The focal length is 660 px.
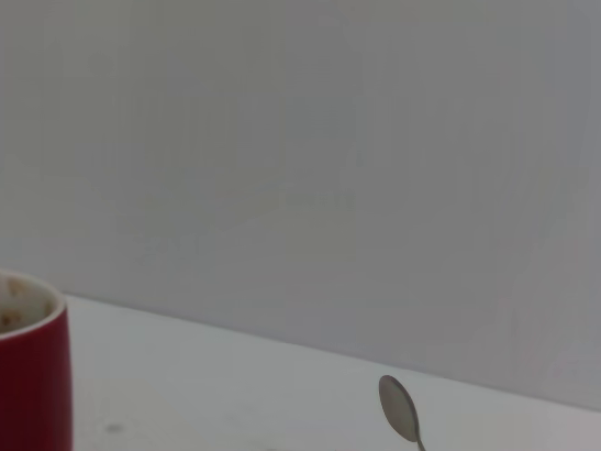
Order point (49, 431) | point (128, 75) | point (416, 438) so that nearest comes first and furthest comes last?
point (49, 431)
point (416, 438)
point (128, 75)

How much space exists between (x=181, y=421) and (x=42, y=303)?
132 millimetres

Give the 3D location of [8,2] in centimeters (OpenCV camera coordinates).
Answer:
(-19.3, -14.7, 44.0)

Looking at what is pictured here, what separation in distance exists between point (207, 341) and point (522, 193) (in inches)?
8.74

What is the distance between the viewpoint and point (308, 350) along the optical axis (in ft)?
1.484

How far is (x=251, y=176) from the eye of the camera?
0.439 m

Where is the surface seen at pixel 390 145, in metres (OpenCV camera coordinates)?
(0.057, -0.050, 0.420)

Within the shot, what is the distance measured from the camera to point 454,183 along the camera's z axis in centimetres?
42.0

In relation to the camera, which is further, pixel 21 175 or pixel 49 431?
pixel 21 175

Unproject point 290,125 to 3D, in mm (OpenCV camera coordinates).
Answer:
(-6, -64, 428)

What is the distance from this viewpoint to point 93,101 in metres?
0.445

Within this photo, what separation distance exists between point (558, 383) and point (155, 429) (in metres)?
0.262

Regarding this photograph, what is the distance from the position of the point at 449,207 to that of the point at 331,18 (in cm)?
13.9

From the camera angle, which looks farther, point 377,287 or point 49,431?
point 377,287

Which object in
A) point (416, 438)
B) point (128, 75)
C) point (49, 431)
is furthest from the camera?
point (128, 75)

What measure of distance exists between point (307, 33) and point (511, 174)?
15.3 centimetres

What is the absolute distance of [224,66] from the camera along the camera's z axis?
0.426 meters

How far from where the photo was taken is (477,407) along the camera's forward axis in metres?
0.412

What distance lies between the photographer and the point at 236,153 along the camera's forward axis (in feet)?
1.435

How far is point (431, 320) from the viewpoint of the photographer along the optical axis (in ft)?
1.445

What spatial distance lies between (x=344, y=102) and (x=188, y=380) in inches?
7.59

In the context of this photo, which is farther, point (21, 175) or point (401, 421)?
point (21, 175)

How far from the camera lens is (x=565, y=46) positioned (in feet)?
1.287
